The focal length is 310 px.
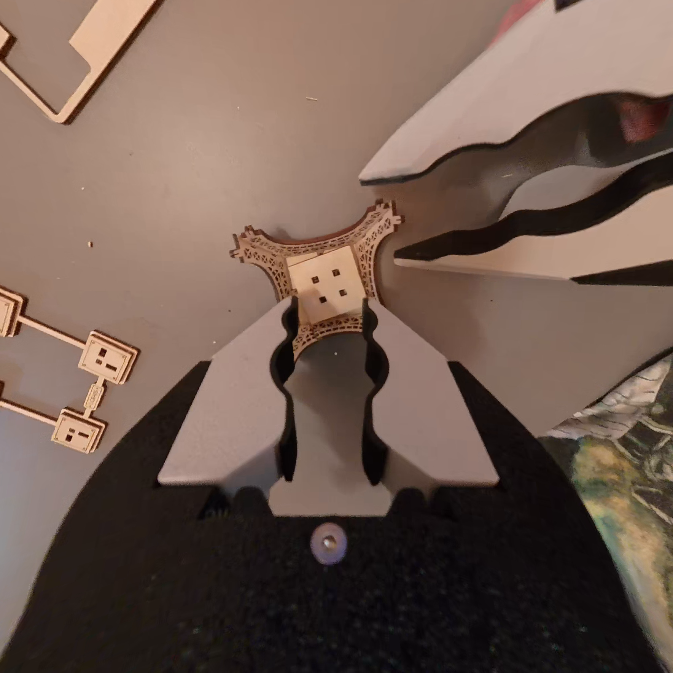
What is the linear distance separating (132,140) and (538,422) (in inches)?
11.15

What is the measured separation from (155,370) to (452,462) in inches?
6.85

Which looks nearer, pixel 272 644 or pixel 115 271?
pixel 272 644

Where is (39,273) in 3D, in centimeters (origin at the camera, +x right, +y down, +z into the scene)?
(-15.2, -3.2, 15.4)

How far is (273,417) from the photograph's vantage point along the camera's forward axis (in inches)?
3.02

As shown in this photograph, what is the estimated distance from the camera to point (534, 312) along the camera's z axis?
180 millimetres

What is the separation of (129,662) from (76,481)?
0.235 meters

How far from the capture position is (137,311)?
165 mm

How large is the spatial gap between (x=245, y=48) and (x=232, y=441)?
0.503 feet

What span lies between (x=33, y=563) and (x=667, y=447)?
1.455 ft

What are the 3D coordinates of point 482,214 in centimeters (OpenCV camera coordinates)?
(7.4, -6.2, 15.7)

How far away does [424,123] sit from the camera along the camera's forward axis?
0.305 ft

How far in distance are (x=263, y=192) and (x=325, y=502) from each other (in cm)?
21.3

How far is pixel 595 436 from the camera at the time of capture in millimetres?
202

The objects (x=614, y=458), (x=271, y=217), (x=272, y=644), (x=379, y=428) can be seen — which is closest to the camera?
(x=272, y=644)

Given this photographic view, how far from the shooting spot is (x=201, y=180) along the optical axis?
0.142m

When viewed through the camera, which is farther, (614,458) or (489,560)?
(614,458)

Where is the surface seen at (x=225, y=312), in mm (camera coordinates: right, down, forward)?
(-62, -14, 169)

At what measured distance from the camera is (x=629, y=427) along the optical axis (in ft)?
0.638

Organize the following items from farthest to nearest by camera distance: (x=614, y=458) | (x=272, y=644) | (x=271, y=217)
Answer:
1. (x=614, y=458)
2. (x=271, y=217)
3. (x=272, y=644)

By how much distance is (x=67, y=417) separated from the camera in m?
0.182

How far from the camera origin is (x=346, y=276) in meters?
0.151

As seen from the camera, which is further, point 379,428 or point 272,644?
point 379,428
